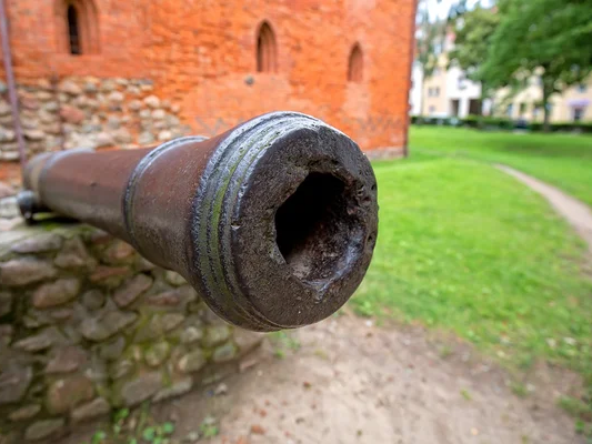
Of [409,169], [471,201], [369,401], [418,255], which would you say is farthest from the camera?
[409,169]

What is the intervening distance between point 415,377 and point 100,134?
5.66 meters

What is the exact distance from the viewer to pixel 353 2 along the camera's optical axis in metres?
10.5

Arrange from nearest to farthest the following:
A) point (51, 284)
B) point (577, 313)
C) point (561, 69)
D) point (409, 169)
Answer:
point (51, 284), point (577, 313), point (409, 169), point (561, 69)

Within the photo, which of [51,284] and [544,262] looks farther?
[544,262]

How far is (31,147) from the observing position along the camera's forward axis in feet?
19.5

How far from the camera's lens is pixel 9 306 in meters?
2.32

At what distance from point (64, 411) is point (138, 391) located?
1.39 ft

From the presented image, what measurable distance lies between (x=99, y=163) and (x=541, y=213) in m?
8.11

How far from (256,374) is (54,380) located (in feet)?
4.41

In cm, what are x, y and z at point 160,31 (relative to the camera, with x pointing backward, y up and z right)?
(-697, 306, -218)

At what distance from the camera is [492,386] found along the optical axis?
3240mm

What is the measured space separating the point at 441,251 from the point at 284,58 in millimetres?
5622

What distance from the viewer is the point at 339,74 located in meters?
10.6

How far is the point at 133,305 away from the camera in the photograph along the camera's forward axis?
2752 mm

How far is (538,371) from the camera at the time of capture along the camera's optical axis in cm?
344

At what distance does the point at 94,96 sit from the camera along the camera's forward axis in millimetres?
6442

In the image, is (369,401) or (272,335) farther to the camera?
(272,335)

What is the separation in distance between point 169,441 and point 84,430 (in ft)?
1.68

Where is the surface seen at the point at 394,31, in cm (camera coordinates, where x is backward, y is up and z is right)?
(-1213, 529, 274)

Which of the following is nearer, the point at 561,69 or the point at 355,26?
the point at 355,26

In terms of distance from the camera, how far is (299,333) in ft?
12.2

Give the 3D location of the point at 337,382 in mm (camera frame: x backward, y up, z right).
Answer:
(-3179, -1171, 299)
